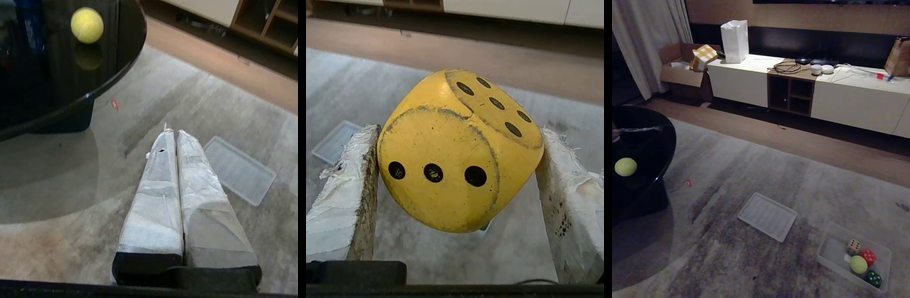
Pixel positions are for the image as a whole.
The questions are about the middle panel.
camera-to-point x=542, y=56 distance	4.1 ft
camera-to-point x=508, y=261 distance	2.2 ft
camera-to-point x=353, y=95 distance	3.7 ft
